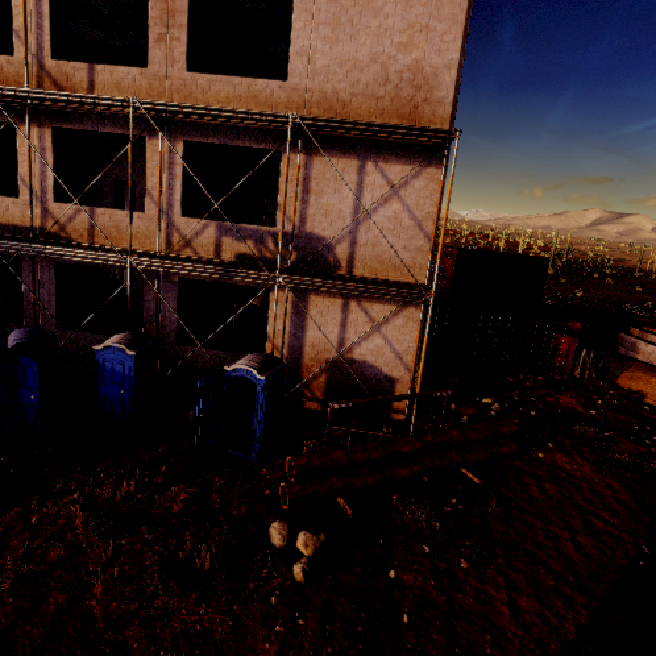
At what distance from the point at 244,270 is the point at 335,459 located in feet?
17.0

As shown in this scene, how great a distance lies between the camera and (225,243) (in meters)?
12.6

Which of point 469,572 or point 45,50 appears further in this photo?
point 45,50

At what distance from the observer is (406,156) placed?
37.5 feet

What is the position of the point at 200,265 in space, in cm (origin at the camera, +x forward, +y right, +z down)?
(1102, -333, -167)

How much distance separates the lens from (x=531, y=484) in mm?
10802

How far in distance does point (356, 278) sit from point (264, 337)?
7.60 meters

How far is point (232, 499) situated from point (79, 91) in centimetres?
1198

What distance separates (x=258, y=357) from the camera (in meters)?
10.5

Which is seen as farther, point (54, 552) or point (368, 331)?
point (368, 331)

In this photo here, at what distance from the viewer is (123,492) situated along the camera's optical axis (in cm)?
890

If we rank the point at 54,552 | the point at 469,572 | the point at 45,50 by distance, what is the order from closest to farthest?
1. the point at 54,552
2. the point at 469,572
3. the point at 45,50

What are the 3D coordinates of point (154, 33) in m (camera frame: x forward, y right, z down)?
(11.33, -4.81, -8.19)

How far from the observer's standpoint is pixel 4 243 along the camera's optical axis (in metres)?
11.5

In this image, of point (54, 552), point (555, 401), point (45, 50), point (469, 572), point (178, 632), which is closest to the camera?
point (178, 632)

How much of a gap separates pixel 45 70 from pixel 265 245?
26.3ft

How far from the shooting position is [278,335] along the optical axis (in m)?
13.1

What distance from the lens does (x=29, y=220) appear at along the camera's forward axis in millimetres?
13041

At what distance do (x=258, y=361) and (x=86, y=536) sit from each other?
15.1 ft

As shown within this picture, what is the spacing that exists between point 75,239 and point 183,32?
6.84 meters

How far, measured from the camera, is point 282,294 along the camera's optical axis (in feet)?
41.9

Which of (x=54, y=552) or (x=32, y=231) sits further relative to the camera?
(x=32, y=231)

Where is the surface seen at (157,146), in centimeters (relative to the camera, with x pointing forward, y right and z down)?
(1209, -497, -530)
